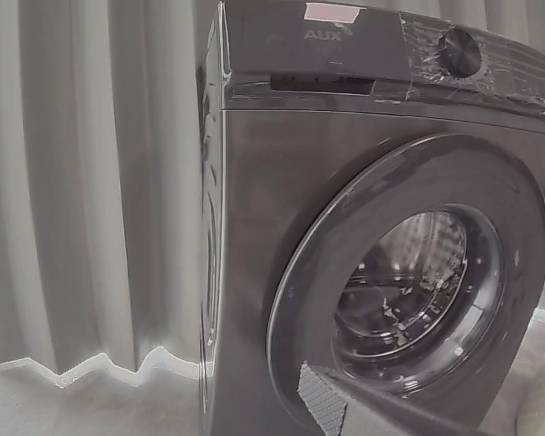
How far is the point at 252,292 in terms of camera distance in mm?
411

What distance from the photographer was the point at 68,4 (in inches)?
21.71

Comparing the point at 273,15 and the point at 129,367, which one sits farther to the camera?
the point at 129,367

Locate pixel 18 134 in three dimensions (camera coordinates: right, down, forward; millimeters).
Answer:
(-542, -191, 560)

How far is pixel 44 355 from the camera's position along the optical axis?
72.8cm

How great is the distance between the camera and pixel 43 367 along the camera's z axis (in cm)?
75.4

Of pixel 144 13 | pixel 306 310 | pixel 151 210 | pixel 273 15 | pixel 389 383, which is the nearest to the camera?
pixel 273 15

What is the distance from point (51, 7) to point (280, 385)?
0.849 metres

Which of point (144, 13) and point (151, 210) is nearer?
point (144, 13)

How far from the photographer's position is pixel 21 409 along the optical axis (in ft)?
1.988

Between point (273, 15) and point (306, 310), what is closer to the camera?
point (273, 15)

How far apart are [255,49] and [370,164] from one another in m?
0.175

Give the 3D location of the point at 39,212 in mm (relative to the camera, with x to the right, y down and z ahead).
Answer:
(-518, -11, 618)

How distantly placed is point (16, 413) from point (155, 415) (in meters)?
0.366

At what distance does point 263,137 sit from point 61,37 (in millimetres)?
586

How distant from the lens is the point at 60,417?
2.066ft

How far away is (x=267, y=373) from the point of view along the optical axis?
1.473 feet

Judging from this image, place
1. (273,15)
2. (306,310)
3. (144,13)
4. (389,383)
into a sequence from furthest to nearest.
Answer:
(144,13) → (389,383) → (306,310) → (273,15)

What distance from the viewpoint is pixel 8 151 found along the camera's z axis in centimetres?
57.6

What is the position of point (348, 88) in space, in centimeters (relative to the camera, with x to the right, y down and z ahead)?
(9.0, -13.9, 36.7)

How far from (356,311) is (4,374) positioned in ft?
3.135

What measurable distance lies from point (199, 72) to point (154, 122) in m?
0.157

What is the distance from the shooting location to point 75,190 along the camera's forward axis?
0.679 metres
